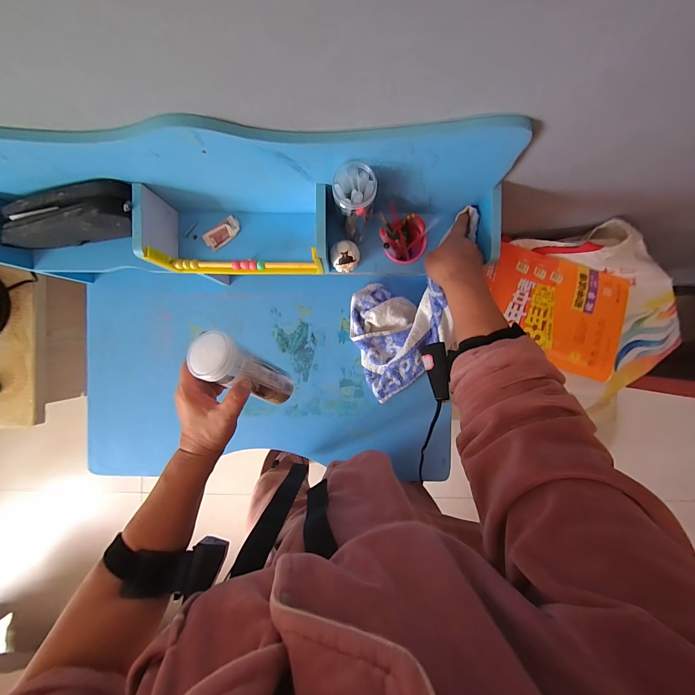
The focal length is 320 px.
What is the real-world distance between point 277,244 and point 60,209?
286 mm

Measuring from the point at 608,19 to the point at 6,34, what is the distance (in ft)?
4.390

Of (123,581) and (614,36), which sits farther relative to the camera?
(614,36)

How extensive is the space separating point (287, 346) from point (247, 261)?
21.0cm

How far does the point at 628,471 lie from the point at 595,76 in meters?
1.825

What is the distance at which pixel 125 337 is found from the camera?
0.700m

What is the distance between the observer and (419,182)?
1.393ft

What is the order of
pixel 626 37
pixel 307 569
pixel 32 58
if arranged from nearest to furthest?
pixel 307 569 < pixel 32 58 < pixel 626 37

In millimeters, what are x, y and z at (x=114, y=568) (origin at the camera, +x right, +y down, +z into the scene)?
(-219, 208, 305)

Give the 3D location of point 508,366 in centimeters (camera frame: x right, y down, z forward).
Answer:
(15.9, 1.9, 31.7)

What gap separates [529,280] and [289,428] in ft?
1.889

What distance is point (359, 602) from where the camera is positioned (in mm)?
211

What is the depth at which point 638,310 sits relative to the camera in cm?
69.5

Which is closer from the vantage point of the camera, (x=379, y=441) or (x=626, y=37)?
(x=379, y=441)

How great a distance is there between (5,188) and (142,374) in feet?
1.267

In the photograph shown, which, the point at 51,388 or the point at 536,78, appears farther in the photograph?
the point at 536,78

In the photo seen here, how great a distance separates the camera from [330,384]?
2.185ft

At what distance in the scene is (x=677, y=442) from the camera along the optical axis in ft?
5.166

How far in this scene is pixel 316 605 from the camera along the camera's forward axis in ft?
0.680

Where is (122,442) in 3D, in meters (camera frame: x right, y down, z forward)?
(-0.488, 0.207, 0.702)

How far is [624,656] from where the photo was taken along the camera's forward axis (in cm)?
13.7

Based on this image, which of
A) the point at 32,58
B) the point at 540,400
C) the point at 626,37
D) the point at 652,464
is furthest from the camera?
the point at 652,464

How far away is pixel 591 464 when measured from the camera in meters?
0.241
